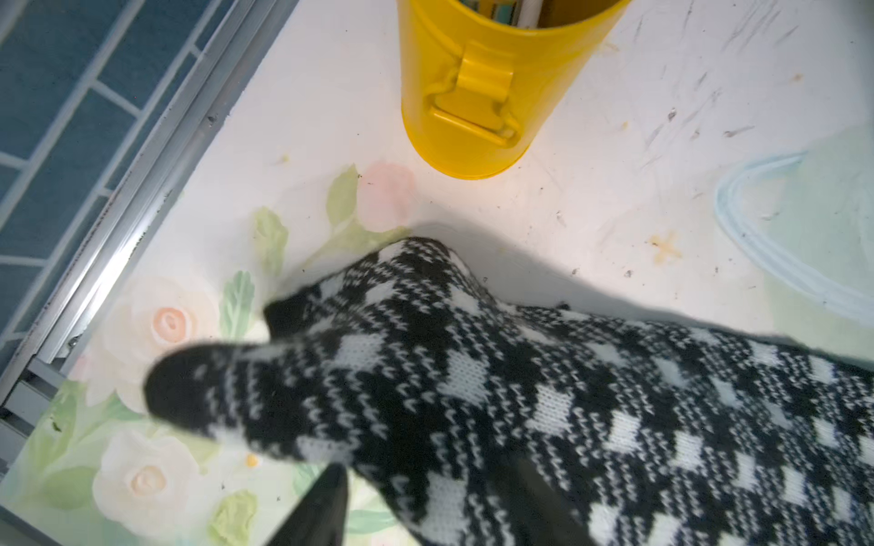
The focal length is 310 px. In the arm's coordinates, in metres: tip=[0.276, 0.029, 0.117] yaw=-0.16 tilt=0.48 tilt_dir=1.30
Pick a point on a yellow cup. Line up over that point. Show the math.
Yellow cup: pixel (472, 94)
Spot straight below the gripper: (418, 372)
Gap right in the picture: about 0.018 m
Gap up in the picture: about 0.120 m
Picture right, in the arm's axes = (cos(yaw), sin(yaw)) = (cos(-0.16), sin(-0.16)) = (0.987, -0.159)
Picture up, in the arm's axes = (-sin(yaw), cos(yaw)) = (0.159, 0.987)
Move = gap right * picture right + gap up * picture up = 0.018 * (0.987, -0.159) + 0.120 * (0.159, 0.987) = (0.037, 0.116) m
Goal = tip + move = (0.276, 0.029) + (0.037, 0.116) = (0.313, 0.145) m
Distance to move = sqrt(0.037^2 + 0.116^2) = 0.122 m
Lined up before moving (within 0.02 m)? 0.122 >= 0.02, so no
